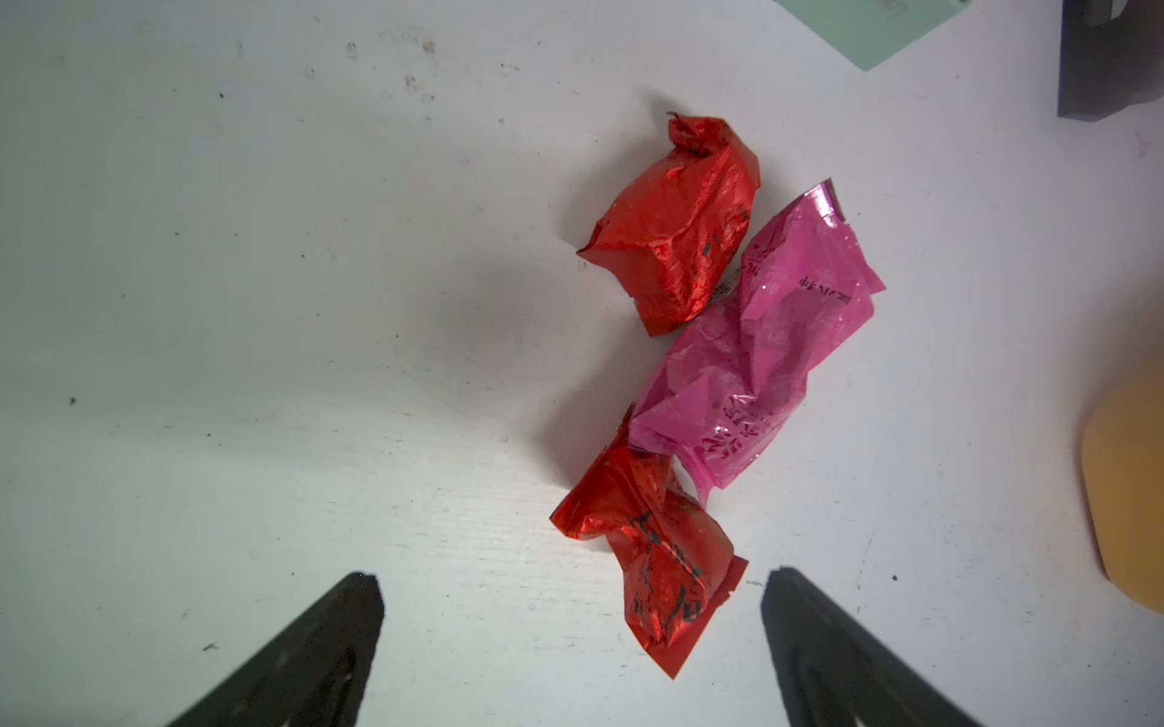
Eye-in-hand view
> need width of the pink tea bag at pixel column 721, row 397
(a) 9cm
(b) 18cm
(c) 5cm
(c) 5cm
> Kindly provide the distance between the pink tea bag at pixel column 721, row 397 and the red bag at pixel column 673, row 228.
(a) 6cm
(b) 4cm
(a) 6cm
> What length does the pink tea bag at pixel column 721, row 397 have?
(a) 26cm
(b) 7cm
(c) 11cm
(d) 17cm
(c) 11cm
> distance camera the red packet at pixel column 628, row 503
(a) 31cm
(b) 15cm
(b) 15cm
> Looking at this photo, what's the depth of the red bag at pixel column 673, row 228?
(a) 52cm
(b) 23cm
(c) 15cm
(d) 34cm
(c) 15cm
